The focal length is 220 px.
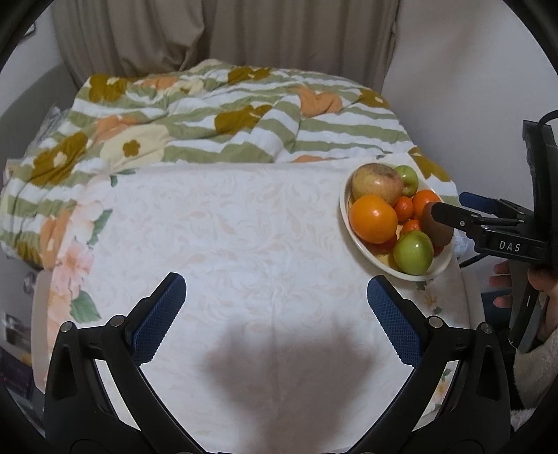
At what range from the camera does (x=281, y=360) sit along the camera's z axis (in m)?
0.187

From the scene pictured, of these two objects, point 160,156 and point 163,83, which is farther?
point 163,83

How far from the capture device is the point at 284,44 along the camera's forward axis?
996mm

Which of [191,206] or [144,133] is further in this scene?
[144,133]

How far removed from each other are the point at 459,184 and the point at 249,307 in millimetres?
895

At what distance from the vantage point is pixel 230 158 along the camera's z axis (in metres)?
0.510

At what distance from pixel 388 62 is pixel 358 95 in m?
0.455

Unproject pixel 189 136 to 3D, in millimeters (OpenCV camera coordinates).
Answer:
(-290, -255, 631)

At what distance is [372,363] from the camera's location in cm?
18.4

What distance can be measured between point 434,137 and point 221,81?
3.371 feet

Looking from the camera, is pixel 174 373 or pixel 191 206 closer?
pixel 174 373

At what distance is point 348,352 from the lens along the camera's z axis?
7.62 inches

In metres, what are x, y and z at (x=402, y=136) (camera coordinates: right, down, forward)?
(0.503, -0.314, 0.722)

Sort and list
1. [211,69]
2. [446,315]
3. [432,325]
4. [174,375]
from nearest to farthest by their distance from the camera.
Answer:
1. [432,325]
2. [174,375]
3. [446,315]
4. [211,69]

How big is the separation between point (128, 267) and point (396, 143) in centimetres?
87.3

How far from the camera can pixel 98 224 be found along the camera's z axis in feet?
0.823

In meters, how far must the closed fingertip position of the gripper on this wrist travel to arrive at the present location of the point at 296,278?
0.119

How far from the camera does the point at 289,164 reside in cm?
35.9

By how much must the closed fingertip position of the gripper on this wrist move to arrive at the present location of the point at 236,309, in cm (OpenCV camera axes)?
(-4.4, 7.0, 8.5)

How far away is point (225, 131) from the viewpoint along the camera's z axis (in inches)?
25.89

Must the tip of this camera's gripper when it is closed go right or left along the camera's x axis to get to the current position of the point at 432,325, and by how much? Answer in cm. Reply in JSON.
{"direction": "right", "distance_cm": 6.2}

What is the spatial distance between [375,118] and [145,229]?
0.887 metres

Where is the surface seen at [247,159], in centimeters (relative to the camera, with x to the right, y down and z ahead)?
(-7.6, -13.3, 51.7)

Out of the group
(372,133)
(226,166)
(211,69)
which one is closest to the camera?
(226,166)

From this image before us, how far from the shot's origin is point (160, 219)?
26.8cm

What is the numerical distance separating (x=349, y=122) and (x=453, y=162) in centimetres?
48.1

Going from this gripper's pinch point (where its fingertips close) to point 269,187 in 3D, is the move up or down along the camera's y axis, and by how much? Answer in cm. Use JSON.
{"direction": "up", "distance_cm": 7.4}
